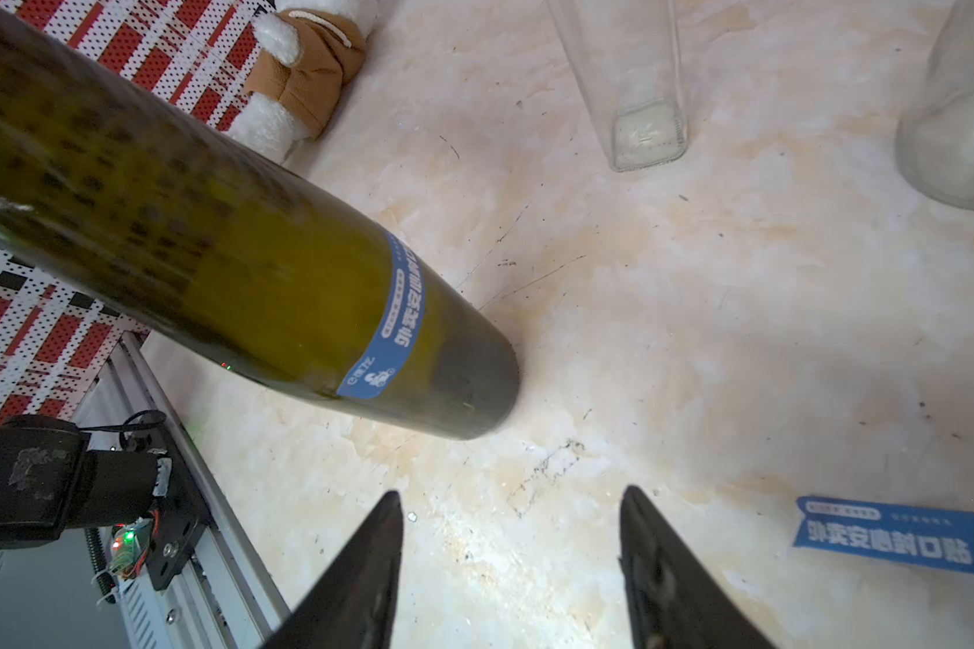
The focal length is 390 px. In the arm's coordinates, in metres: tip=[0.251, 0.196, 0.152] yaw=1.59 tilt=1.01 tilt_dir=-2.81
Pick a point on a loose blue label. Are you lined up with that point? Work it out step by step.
Loose blue label: pixel (891, 534)
Going straight down, the gripper lands at: (624, 514)
Offset right in the picture ≈ 0.111 m
Offset up in the picture ≈ -0.006 m
Picture right, in the arm's axes = (cos(yaw), sin(yaw)) = (cos(1.59), sin(1.59)) = (-0.019, 1.000)
Picture up, in the arm's axes = (-sin(yaw), cos(yaw)) = (-1.000, -0.019)
Move = offset right × picture right + offset up × picture up = 0.111 × (-0.019, 1.000) + (-0.006) × (-1.000, -0.019) = (0.004, 0.111) m
New position = tip + move = (0.251, 0.196) + (0.004, 0.111) = (0.255, 0.307) m
Distance to move = √(0.004² + 0.111²) = 0.111 m
Lined up (within 0.02 m)? 0.111 ≥ 0.02, so no
